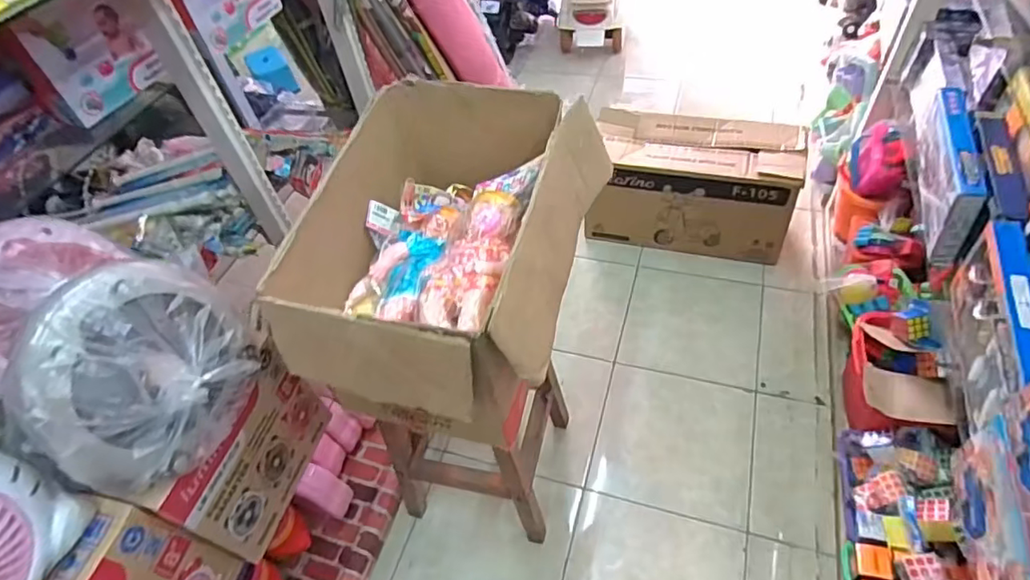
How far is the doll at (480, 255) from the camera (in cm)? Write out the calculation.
Endpoints: (538, 157), (471, 332)
Real size ≈ 27.4 cm
Size in the image = √((538 − 471)² + (332 − 157)²) = 187 px
Focal length ≈ 560 px
Distance from the camera = focal length × real size / size in the image = 560 × 27.4 / 187 = 82.1 cm
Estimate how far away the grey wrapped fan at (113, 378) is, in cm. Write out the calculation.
Endpoints: (0, 381), (254, 381)
Real size ≈ 31.1 cm
Size in the image = 254 − 0 = 254 px
Distance from the camera = focal length × real size / size in the image = 560 × 31.1 / 254 = 68.6 cm
